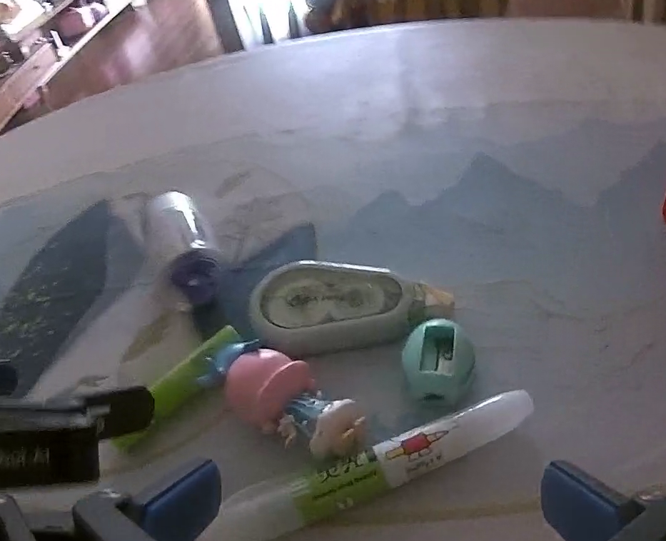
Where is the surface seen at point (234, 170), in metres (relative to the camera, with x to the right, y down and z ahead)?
(-0.069, -0.071, 0.368)

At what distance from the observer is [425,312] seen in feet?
0.783

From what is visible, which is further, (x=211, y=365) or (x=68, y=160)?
(x=68, y=160)

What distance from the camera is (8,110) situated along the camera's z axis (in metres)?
2.163

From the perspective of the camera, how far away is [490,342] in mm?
229

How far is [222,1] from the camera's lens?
865 millimetres

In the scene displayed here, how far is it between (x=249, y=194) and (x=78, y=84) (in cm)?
298.5

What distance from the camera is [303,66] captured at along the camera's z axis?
46.9 centimetres

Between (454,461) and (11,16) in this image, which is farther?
(11,16)

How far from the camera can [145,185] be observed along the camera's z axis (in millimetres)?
385

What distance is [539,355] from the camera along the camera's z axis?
0.219 m

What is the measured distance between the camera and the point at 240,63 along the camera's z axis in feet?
1.652

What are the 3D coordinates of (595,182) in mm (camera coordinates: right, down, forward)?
(154, -57, 289)

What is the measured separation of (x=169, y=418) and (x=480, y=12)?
0.849 m

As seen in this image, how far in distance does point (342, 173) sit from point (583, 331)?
18.0cm

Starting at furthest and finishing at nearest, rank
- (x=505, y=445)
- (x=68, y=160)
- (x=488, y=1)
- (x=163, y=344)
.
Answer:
(x=488, y=1) → (x=68, y=160) → (x=163, y=344) → (x=505, y=445)

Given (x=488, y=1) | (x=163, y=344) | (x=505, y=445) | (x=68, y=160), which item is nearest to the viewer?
(x=505, y=445)

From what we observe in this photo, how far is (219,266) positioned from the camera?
0.281 metres

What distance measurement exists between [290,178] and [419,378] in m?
0.183

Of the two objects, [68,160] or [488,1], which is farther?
[488,1]

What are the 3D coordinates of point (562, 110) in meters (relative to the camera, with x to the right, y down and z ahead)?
(0.160, -0.119, 0.347)

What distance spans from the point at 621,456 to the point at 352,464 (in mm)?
106

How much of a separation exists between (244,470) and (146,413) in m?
0.048
